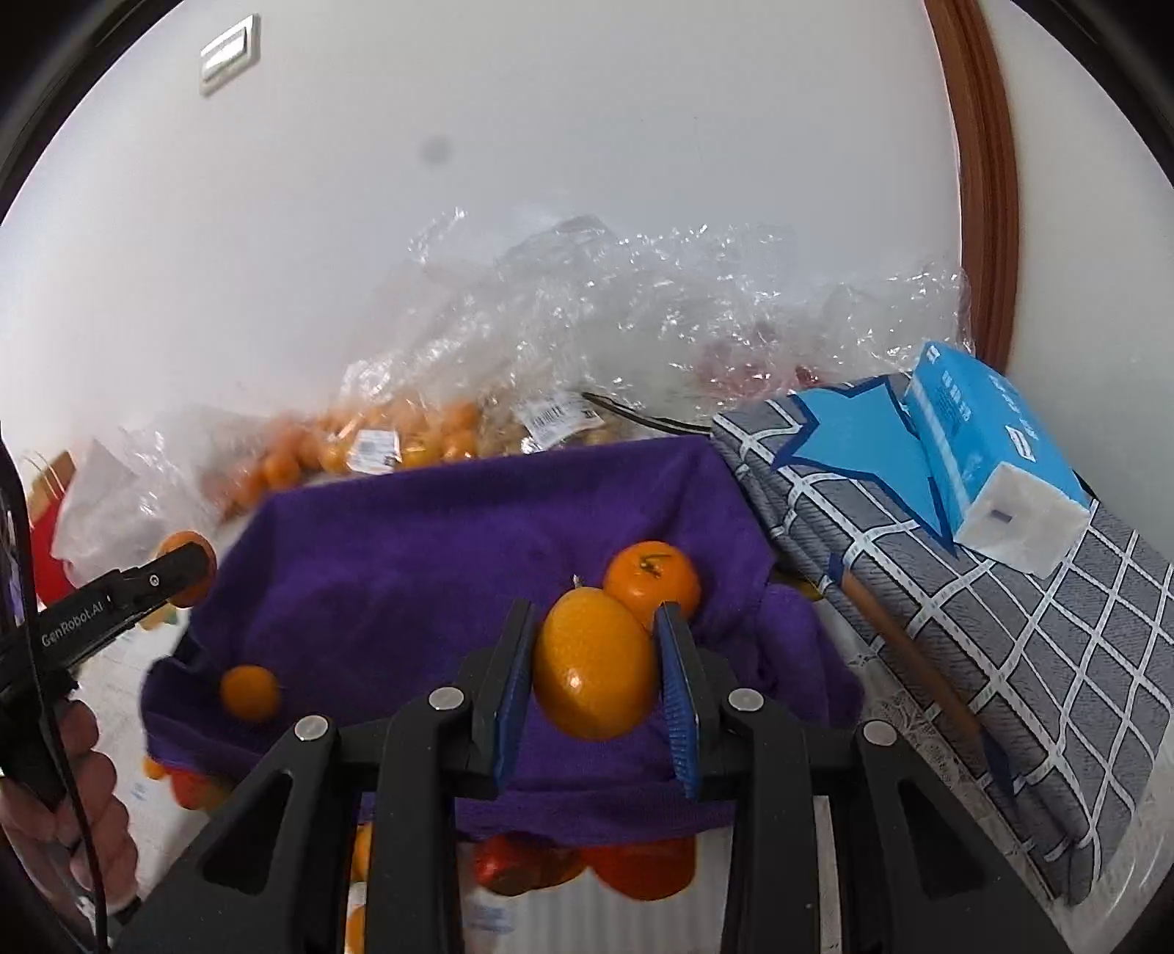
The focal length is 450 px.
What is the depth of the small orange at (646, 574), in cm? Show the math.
Actual span ≈ 4.1 cm
Opposite edges: (621, 551), (691, 615)
Apparent span = √((691 - 621)² + (615 - 551)²) = 95 px
Distance from the camera = focal length × actual span / apparent span = 450 × 4.1 / 95 = 19.4 cm
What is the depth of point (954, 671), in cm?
12.0
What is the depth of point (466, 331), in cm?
36.6
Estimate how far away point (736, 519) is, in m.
0.209
